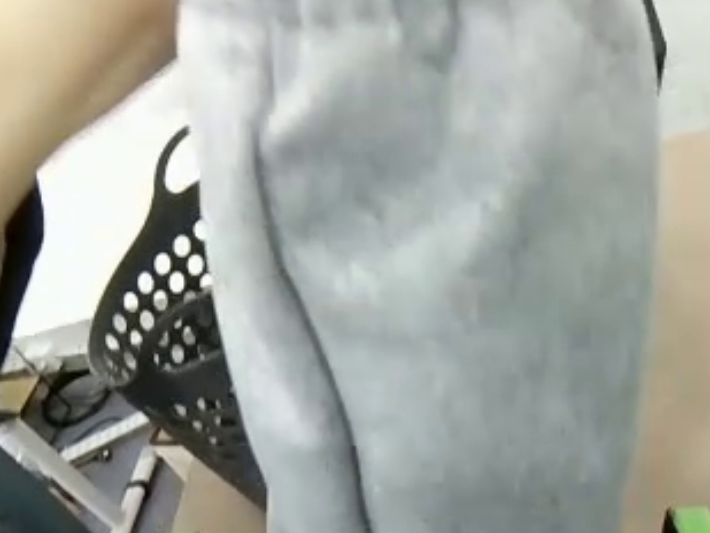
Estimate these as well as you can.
Does the camera see the basket seen at (175, 334) at a greater distance than pixel (150, 141)?
A: No
B: Yes
=> A
Are the camera and pixel (674, 359) separated by more than 0.2 m?
A: No
B: Yes
=> B
Which one is more in the foreground, pixel (642, 508) or pixel (175, 214)?
A: pixel (175, 214)
B: pixel (642, 508)
=> B
Estimate how far from the lens pixel (116, 460) is.
A: 2.093 m
B: 4.252 m
C: 1.030 m
D: 8.641 m
=> A
